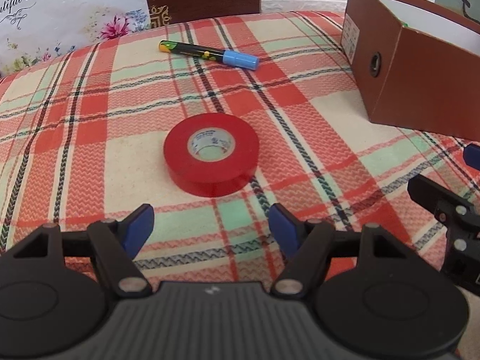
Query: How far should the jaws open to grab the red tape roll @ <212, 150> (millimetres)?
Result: around 70 mm
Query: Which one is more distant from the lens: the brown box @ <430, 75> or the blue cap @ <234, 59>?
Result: the blue cap
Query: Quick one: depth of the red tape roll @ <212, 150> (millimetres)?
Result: around 198 mm
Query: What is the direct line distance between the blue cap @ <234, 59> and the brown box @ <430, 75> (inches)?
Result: around 8.7 in
